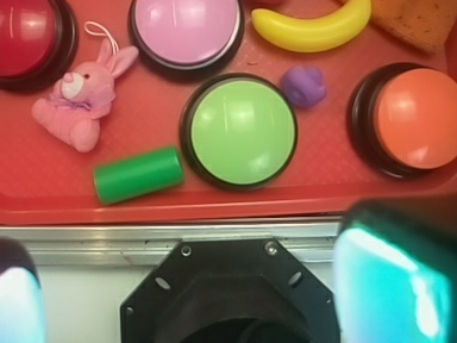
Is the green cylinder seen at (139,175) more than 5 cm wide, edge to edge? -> Nope
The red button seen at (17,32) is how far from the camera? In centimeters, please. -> Approximately 27.1 cm
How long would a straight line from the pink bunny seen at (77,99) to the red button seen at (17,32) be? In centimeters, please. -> Approximately 6.4 cm
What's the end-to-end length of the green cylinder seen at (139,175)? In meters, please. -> Approximately 0.062 m
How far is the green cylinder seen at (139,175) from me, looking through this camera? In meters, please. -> Approximately 0.274 m
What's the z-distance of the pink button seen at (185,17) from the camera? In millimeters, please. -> Approximately 273 mm
